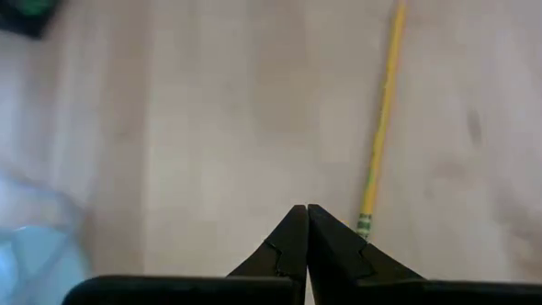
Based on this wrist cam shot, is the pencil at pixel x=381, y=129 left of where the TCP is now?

No

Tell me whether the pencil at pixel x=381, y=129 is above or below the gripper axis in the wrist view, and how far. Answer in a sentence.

Aligning the fingers with the pencil at pixel x=381, y=129, as seen in the wrist camera, takes a vertical move of 0.011 metres up.

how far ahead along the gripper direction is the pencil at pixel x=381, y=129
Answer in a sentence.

Only counting the approach direction, the pencil at pixel x=381, y=129 is forward of the fingertip plane by 0.105 metres.

